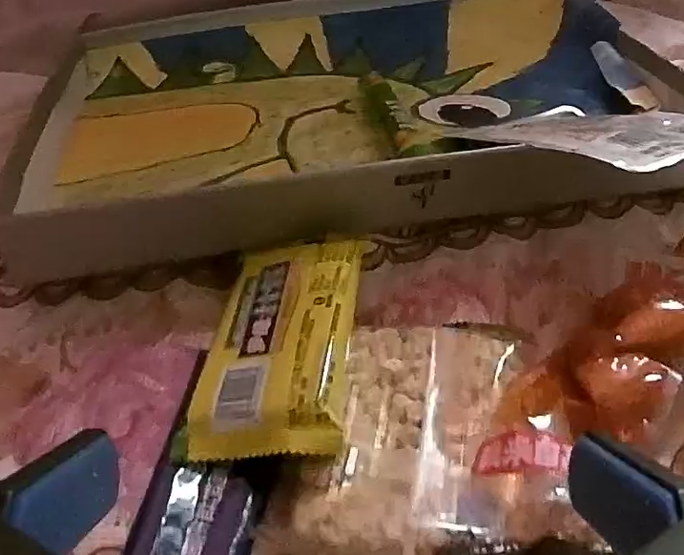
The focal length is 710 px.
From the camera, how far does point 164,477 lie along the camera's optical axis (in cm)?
22.2

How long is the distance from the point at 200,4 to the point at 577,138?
15.24 inches

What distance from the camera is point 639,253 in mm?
303

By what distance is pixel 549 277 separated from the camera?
0.297 meters

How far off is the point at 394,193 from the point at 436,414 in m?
0.103

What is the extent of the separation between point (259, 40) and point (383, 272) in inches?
10.22

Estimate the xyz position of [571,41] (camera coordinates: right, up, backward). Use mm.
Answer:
(157, 161, -447)

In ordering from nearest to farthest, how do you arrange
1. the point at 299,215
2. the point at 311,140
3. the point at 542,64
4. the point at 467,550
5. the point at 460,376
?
the point at 467,550 → the point at 460,376 → the point at 299,215 → the point at 311,140 → the point at 542,64

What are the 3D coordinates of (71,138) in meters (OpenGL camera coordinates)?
(-0.165, 0.084, -0.404)

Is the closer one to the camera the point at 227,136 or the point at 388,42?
the point at 227,136

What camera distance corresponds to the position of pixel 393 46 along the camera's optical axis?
1.604 ft

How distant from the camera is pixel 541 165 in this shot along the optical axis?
0.296m

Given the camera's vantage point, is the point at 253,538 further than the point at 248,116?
No

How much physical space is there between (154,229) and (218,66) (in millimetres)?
232

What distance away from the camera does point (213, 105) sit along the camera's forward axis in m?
0.428

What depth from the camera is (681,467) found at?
0.709ft

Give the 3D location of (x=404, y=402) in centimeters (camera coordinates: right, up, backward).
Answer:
(2.1, -4.2, -23.5)

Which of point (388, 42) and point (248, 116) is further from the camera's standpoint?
point (388, 42)

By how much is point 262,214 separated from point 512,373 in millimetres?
120

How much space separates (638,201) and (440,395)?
0.162m

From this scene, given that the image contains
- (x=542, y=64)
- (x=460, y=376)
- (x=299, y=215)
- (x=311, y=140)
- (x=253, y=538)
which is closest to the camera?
(x=253, y=538)

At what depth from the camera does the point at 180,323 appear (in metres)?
0.291

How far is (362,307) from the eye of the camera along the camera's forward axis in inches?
11.56
